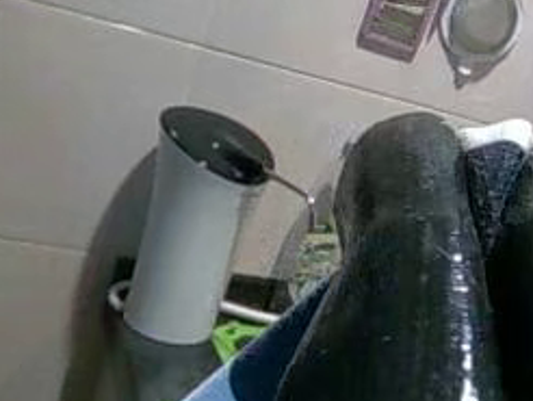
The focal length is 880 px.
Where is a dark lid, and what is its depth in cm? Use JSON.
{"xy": [209, 137], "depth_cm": 95.4}
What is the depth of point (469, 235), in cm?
7.2
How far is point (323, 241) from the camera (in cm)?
108.8
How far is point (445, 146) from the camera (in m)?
0.09
